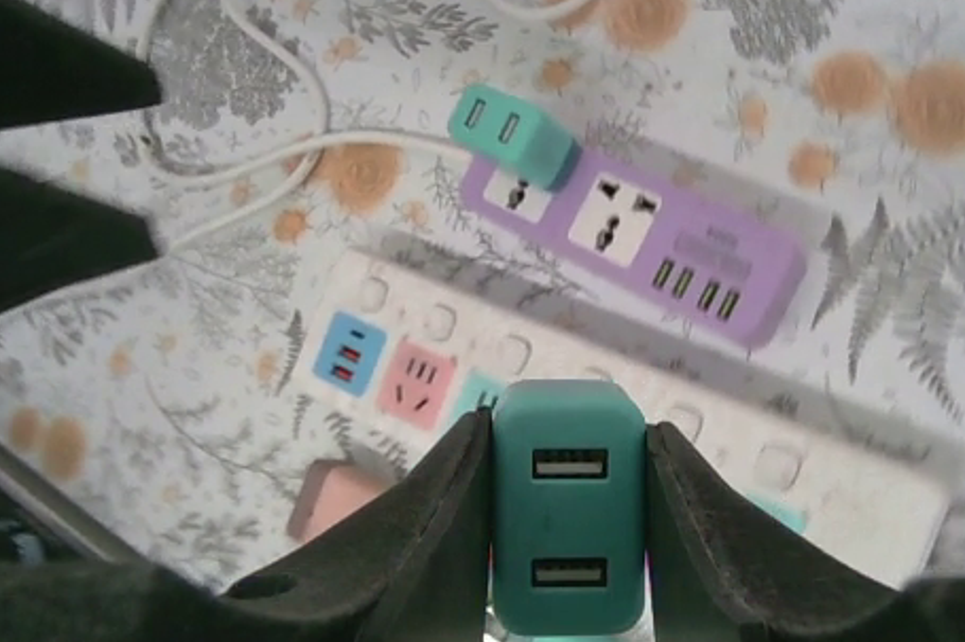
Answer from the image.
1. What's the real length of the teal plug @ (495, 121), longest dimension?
approximately 5.5 cm
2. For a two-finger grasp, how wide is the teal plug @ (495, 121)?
approximately 2.7 cm
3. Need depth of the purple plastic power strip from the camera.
approximately 34.8 cm
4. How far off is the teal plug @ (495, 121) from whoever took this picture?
approximately 34.1 cm
